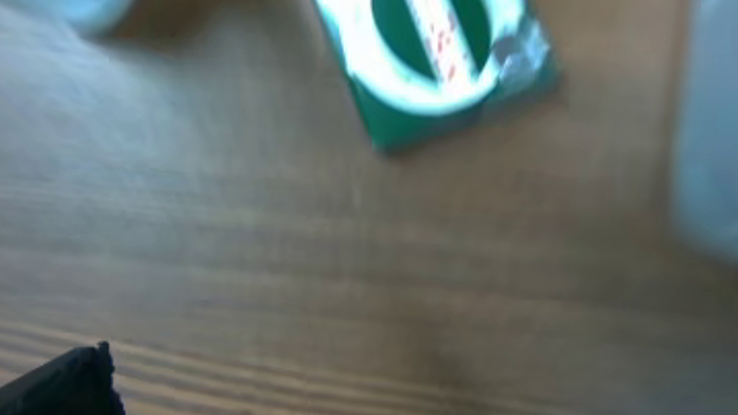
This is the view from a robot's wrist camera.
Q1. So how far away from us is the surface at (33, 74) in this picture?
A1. 23 centimeters.

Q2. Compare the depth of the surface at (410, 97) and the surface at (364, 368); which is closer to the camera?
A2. The surface at (410, 97).

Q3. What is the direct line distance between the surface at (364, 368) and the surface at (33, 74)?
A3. 15 centimeters.

